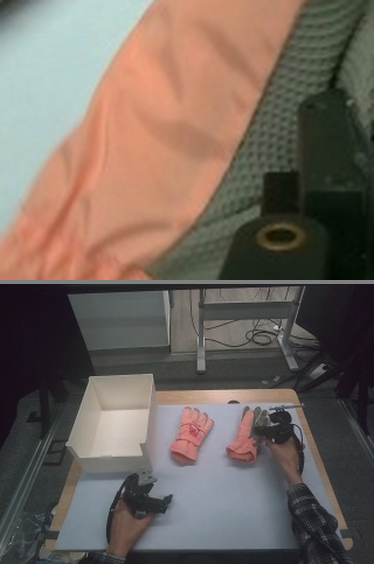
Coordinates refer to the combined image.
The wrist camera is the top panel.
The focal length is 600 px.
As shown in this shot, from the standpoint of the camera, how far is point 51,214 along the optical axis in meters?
0.166

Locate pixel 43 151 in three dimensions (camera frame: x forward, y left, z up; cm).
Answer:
(19.4, 4.2, -0.3)

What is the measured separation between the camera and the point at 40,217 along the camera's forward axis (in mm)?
171

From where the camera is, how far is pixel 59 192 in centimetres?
16.8

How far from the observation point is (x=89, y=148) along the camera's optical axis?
16.4cm

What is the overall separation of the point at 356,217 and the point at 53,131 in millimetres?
138

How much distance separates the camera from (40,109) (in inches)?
7.96

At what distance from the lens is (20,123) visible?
20.3 centimetres

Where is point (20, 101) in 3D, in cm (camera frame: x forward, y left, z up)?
(20.7, 5.2, 1.3)

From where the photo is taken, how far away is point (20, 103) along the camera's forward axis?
20.6cm

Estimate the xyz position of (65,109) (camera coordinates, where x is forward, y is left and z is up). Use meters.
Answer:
(0.198, 0.037, 0.010)

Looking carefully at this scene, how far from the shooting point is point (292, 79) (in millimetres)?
109

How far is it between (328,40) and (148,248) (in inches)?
2.61

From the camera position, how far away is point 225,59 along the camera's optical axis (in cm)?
12.8
